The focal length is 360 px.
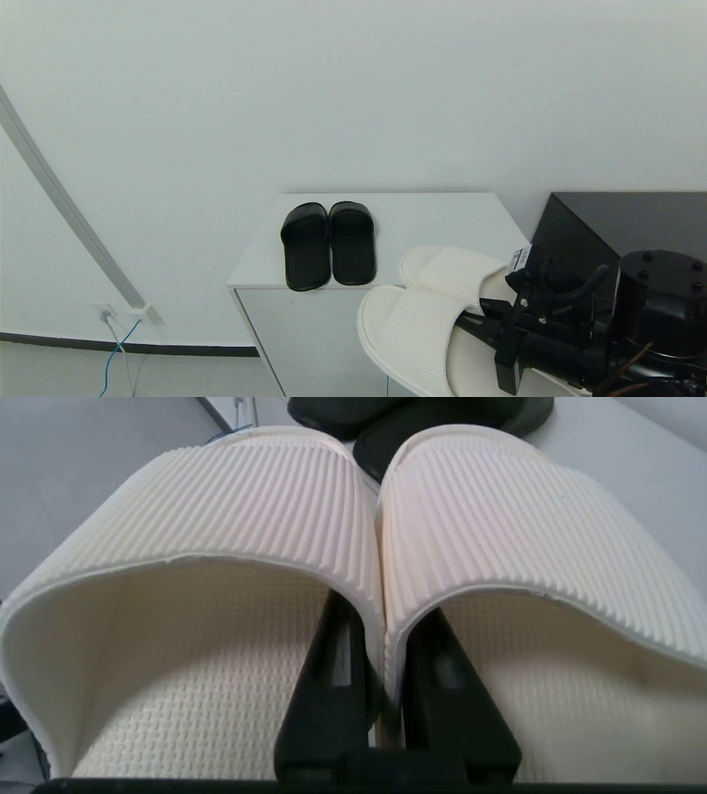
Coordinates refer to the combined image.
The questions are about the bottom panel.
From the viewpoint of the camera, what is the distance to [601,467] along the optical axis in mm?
417

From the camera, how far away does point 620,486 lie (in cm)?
40.5

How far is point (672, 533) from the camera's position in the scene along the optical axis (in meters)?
0.366

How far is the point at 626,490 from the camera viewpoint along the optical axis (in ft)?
1.318

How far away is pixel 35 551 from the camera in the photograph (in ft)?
3.920
